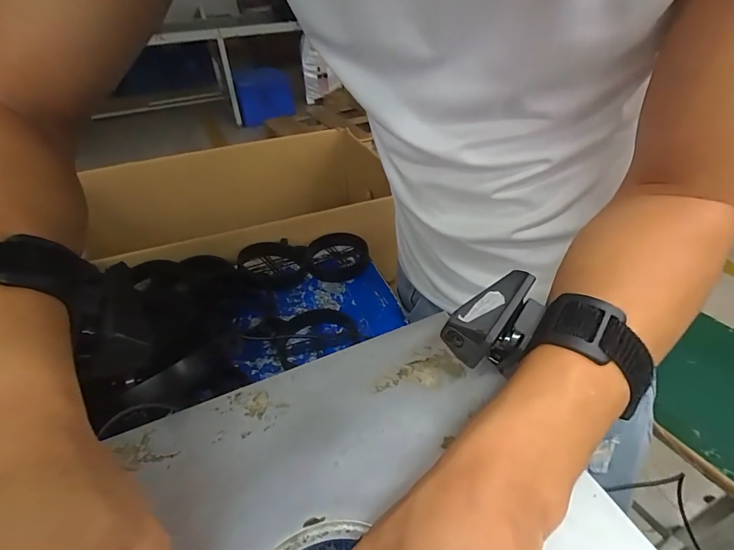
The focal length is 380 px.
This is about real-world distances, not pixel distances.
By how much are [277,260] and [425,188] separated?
0.33 metres

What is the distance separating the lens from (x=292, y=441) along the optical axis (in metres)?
0.23

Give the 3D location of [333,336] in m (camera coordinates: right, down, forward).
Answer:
(-0.044, 0.080, 0.503)

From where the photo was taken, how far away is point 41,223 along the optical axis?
22.1cm

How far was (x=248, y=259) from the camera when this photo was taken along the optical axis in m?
0.60

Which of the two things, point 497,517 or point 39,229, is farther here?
point 39,229

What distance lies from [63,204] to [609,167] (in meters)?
0.39

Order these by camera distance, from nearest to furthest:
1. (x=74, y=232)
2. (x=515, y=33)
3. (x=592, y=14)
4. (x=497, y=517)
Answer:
(x=497, y=517) → (x=592, y=14) → (x=515, y=33) → (x=74, y=232)

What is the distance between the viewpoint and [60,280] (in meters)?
0.21

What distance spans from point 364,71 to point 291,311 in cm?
35.6

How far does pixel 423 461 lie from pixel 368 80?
0.25m

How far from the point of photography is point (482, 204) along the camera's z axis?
329 mm

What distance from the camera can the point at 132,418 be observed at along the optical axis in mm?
323

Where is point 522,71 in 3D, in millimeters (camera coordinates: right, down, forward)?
(92, -120, 226)

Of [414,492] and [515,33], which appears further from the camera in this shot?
[515,33]

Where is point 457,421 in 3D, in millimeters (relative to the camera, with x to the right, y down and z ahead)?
(55, 88, 232)

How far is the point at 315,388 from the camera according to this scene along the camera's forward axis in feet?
0.83

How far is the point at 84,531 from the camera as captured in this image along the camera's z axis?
12.1 centimetres

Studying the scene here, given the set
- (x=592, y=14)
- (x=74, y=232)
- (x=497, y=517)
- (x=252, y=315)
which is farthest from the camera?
(x=252, y=315)

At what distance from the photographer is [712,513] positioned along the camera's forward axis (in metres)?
0.46

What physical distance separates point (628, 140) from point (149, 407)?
1.446 ft

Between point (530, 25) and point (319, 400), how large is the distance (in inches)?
9.74
